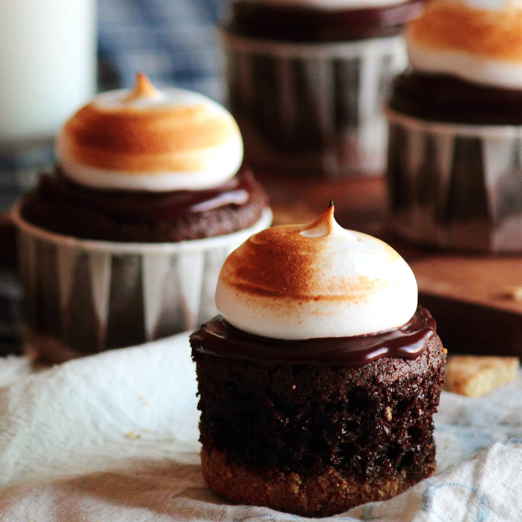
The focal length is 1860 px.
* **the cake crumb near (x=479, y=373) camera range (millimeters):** 513
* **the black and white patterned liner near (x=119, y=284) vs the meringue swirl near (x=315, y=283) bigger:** black and white patterned liner
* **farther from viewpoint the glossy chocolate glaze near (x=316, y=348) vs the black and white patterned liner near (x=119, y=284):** black and white patterned liner
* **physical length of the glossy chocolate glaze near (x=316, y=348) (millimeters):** 57
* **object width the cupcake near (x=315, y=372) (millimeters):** 58
